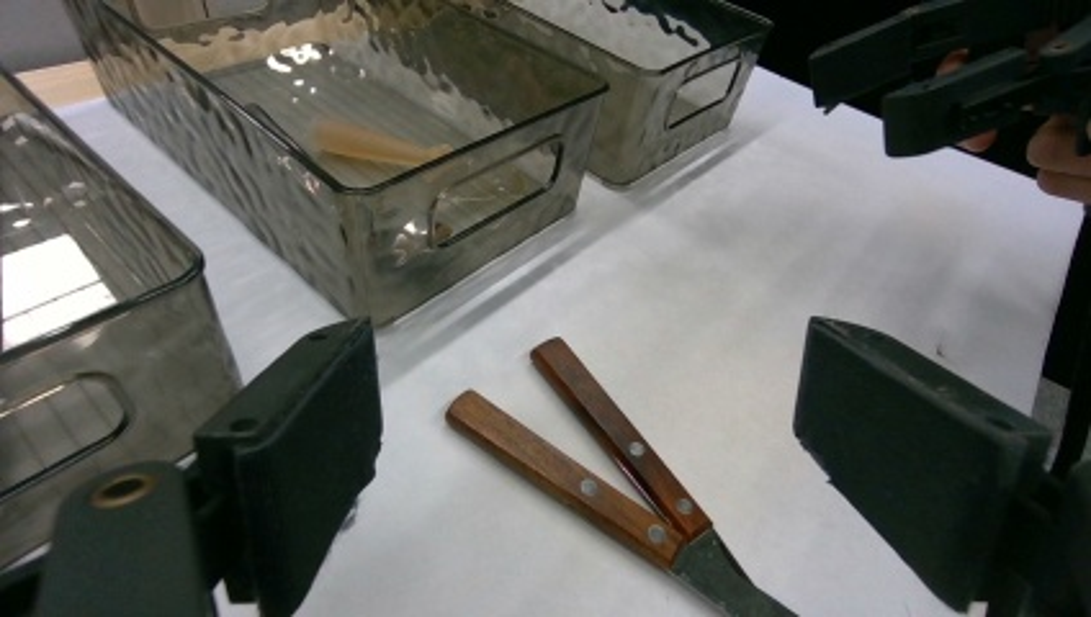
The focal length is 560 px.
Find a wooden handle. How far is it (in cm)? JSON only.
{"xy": [479, 420], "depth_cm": 21.3}
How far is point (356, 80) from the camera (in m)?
0.390
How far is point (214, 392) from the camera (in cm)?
18.6
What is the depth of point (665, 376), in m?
0.253
